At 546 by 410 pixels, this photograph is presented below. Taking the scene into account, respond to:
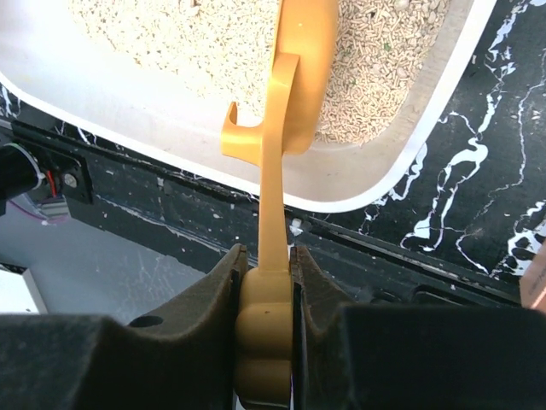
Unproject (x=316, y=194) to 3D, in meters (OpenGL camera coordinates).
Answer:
(0.029, 0.007, -0.244)

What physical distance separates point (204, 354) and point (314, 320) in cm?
2.4

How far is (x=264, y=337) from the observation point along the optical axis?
96 mm

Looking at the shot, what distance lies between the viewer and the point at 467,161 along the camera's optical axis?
0.856 ft

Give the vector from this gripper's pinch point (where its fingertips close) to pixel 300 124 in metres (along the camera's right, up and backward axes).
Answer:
(0.015, 0.059, -0.032)

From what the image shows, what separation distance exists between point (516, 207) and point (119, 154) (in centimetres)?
39.1

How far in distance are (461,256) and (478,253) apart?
0.042 feet

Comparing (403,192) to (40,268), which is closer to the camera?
(403,192)

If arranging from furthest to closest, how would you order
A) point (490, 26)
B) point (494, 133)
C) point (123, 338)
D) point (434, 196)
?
point (434, 196), point (494, 133), point (490, 26), point (123, 338)

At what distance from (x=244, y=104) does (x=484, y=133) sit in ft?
0.601

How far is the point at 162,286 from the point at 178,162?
12.28 inches

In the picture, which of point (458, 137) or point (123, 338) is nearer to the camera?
point (123, 338)

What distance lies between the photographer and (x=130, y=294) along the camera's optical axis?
585 millimetres

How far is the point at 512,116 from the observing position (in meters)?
0.234

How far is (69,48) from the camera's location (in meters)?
0.352

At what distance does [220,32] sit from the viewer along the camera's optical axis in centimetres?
28.5

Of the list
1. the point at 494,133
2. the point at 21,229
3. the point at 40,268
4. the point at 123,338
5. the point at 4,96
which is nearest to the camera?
the point at 123,338

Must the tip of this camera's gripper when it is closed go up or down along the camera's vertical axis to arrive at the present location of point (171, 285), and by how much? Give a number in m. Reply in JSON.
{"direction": "down", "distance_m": 0.093}

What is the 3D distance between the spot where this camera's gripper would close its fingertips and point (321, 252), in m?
0.226

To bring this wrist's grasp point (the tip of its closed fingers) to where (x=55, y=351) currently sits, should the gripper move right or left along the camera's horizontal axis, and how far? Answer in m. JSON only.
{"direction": "left", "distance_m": 0.018}

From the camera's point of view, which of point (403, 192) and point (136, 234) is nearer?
point (403, 192)

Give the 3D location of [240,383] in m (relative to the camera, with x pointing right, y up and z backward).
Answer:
(-0.008, -0.046, -0.096)

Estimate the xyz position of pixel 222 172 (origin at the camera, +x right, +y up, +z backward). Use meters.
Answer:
(-0.035, 0.023, -0.261)

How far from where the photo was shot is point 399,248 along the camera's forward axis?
325mm

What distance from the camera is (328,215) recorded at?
34.1 centimetres

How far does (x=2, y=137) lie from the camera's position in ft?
1.667

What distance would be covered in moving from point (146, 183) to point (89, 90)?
131 millimetres
